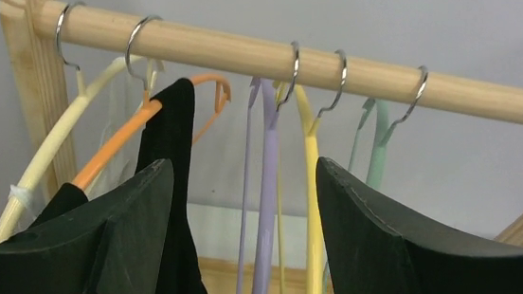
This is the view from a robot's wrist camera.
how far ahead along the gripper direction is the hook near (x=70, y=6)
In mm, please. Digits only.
140
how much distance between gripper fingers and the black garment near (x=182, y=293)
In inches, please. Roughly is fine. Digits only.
15
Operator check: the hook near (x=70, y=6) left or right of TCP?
left
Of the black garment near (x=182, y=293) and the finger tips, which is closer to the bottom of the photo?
the black garment near (x=182, y=293)
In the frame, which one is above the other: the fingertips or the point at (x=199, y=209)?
the fingertips
